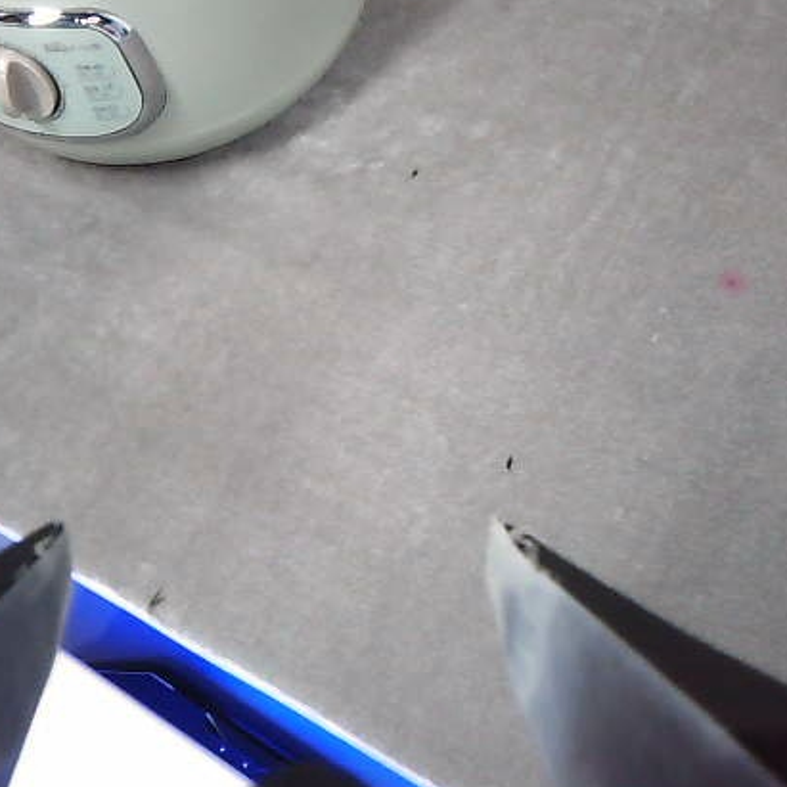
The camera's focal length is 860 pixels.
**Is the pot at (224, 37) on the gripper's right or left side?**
Left

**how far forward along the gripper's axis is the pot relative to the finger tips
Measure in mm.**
~315 mm

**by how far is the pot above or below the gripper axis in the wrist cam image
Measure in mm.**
Up: 74 mm

